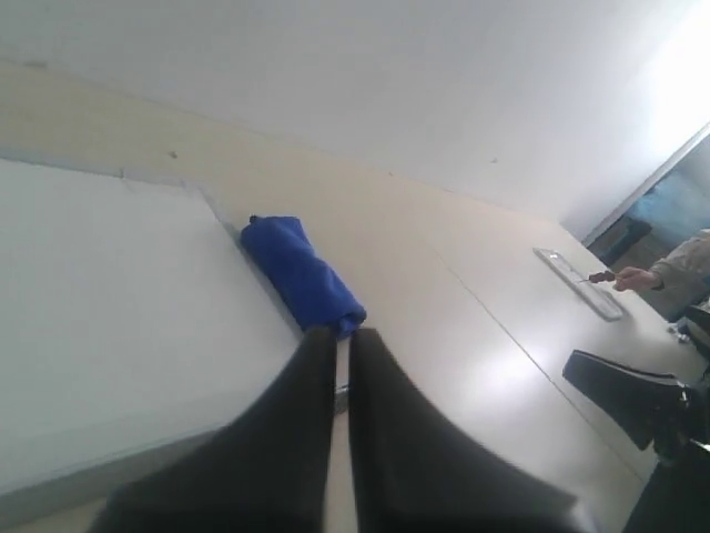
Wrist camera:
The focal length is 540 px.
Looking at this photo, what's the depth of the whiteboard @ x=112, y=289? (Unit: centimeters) 42.7 centimeters
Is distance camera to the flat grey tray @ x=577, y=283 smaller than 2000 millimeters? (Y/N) Y
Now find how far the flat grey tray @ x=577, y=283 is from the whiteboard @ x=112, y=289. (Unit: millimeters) 1049 millimeters
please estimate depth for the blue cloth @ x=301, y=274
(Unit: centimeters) 53.8 centimeters
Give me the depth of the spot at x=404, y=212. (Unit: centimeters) 93.8 centimeters
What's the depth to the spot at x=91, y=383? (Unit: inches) 14.0 inches
